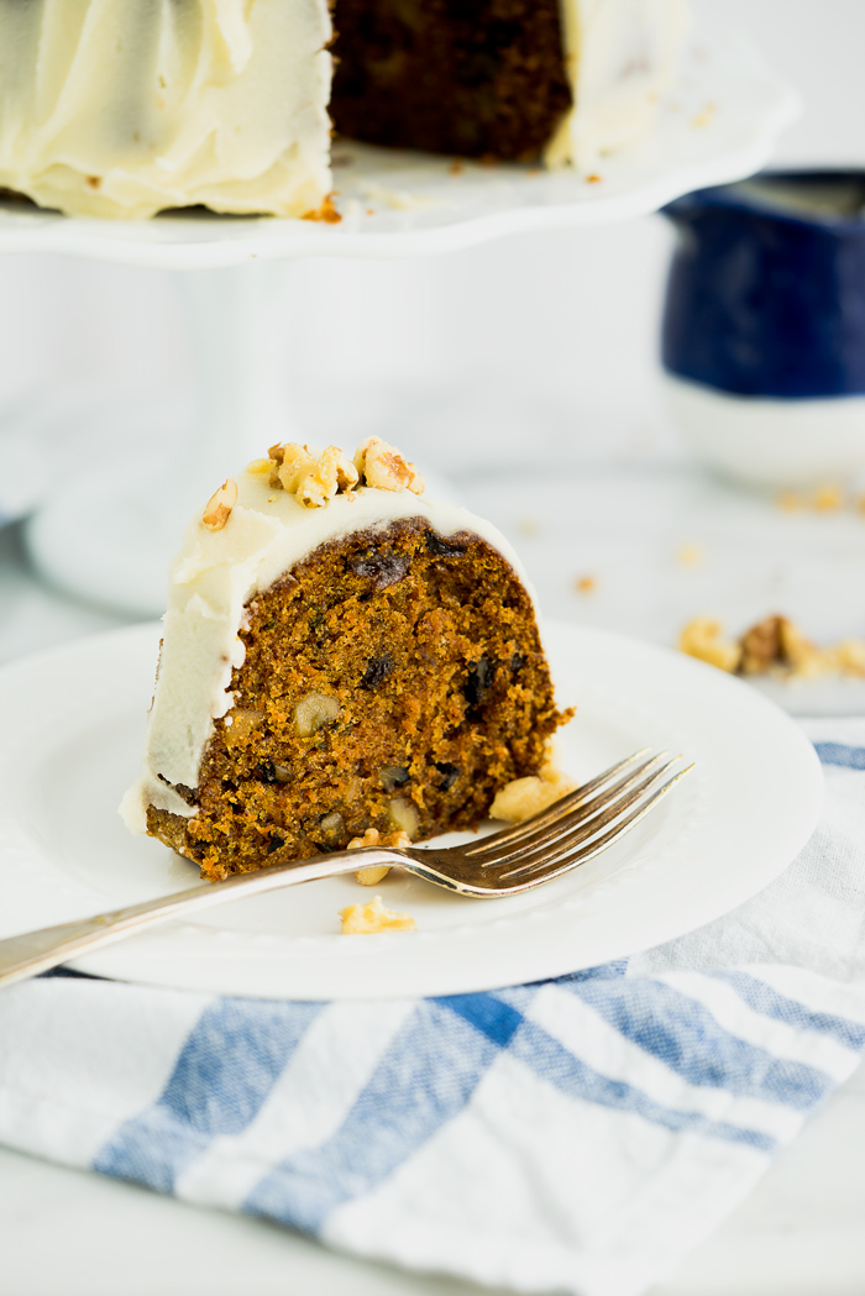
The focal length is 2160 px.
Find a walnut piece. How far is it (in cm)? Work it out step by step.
Pixel: (530, 795)
Edge pixels: (489, 813), (571, 777)
Size in the image = sqrt((571 - 489)**2 + (813 - 777)**2) = 90 px
Actual size ~ 2.1 cm
Distance from the camera = focal length * actual size / size in the image = 2160 * 2.1 / 90 = 50.4 cm
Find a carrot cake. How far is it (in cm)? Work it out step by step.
Pixel: (339, 667)
Edge pixels: (179, 850), (467, 512)
Size in the image = sqrt((467 - 179)**2 + (850 - 512)**2) = 444 px
Actual size ~ 9.9 cm
Distance from the camera = focal length * actual size / size in the image = 2160 * 9.9 / 444 = 48.2 cm
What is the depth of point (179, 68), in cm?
54.6
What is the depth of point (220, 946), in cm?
42.5
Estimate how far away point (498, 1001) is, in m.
0.417
